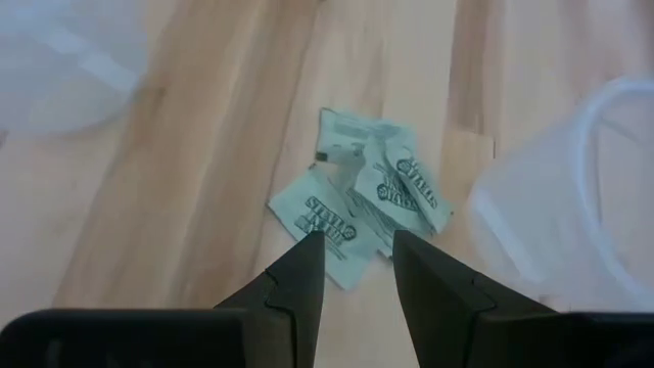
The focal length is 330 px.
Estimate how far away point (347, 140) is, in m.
0.195
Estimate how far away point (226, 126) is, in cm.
18.0
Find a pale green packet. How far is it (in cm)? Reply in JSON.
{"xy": [310, 209], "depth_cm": 17.8}
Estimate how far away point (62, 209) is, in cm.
15.0
